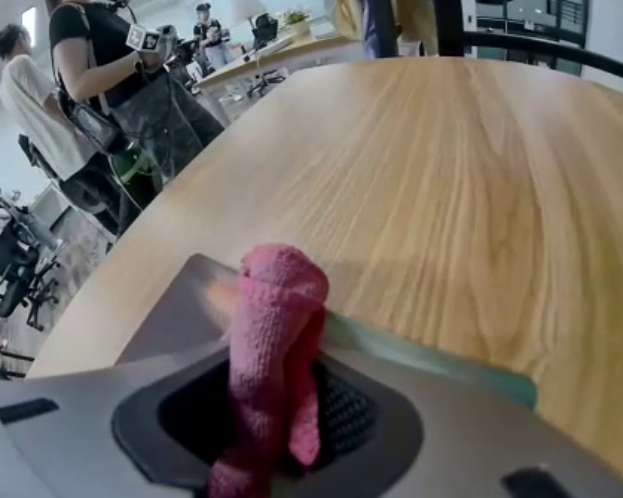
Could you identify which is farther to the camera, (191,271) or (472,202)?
(191,271)

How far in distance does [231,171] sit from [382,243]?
0.624 ft

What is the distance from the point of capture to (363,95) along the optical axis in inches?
10.61

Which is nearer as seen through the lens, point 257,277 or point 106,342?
point 257,277

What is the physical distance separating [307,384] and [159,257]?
184 millimetres

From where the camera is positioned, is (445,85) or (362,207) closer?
(362,207)

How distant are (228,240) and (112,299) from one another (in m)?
0.143

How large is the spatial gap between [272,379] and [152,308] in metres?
0.142

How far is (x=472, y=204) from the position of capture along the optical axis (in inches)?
5.51

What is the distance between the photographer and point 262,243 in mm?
166

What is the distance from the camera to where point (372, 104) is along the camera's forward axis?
249 mm

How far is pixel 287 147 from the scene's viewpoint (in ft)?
0.775

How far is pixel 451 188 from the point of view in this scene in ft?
0.498

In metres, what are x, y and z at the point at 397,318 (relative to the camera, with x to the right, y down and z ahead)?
(0.046, 0.037, 0.115)

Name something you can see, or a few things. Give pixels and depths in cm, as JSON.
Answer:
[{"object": "cloth", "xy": [272, 336], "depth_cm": 7.3}]

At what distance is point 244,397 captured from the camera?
0.230 ft

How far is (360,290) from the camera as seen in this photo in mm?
129

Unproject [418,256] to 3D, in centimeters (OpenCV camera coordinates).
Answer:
(6.4, 0.5, 13.1)
